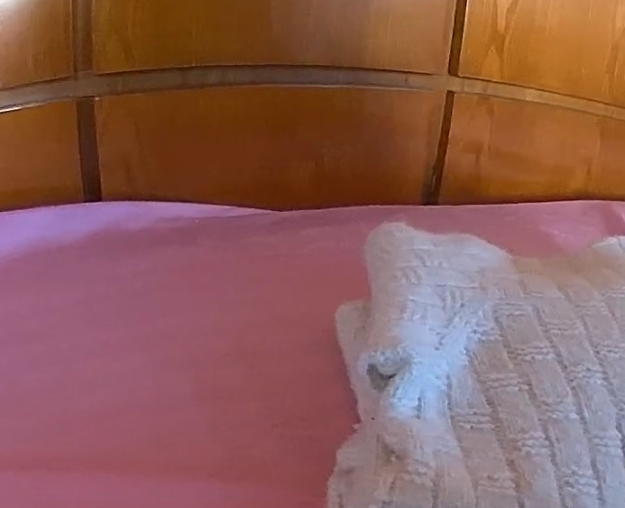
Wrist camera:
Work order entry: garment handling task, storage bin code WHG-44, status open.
How far is the white knit garment at pixel (551, 433) from where the picture was taken, in cm? No need to be exact.
Answer:
23 cm.
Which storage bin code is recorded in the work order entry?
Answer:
WHG-44
Estimate how far the surface at (354, 164) lies from the surface at (45, 231) in the physical scene. (Unit: cm) No need to be exact.
Answer:
36 cm.
How far is the white knit garment at pixel (551, 433) to the surface at (328, 195), in cm? No need to be exact.
Answer:
49 cm.
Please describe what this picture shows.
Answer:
A white knitted item with a woven-looking pattern lies on a pink fabric-covered surface in front of a curved, panelled wooden backing.
